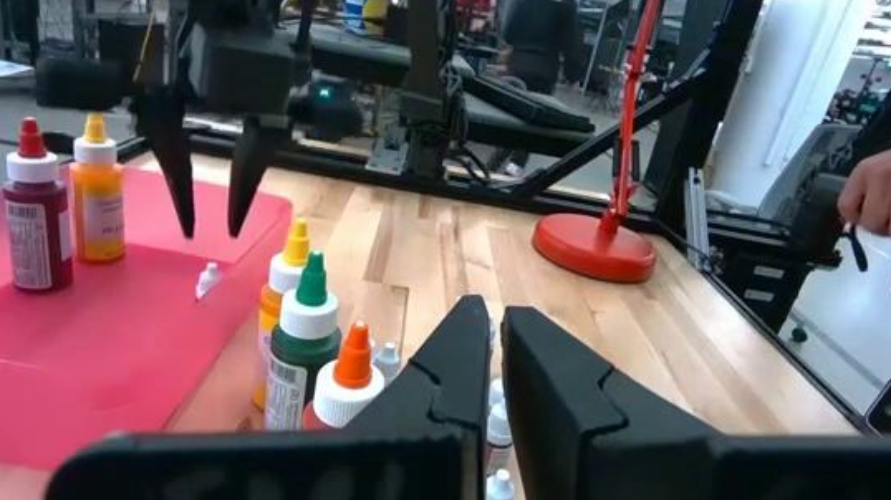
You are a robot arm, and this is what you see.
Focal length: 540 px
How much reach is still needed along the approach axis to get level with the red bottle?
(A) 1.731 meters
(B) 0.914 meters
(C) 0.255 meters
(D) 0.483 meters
(C) 0.255 meters
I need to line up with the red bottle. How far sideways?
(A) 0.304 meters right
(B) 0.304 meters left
(B) 0.304 meters left
